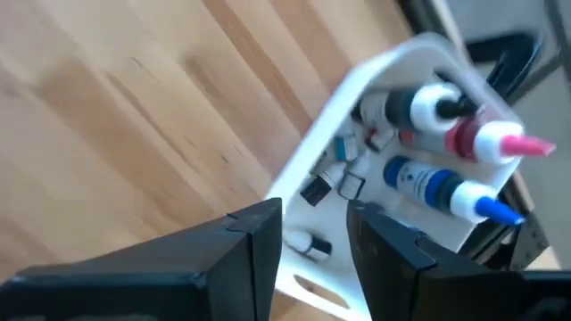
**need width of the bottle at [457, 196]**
2.8 cm

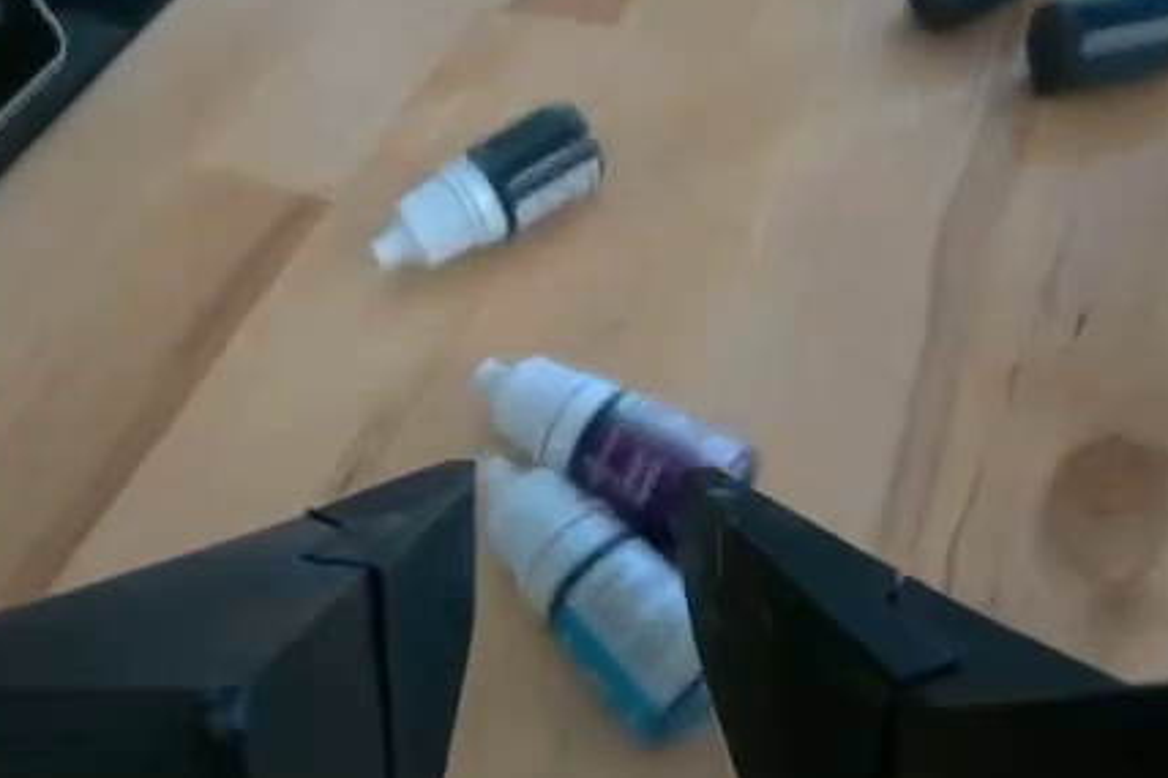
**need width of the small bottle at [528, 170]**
1.8 cm

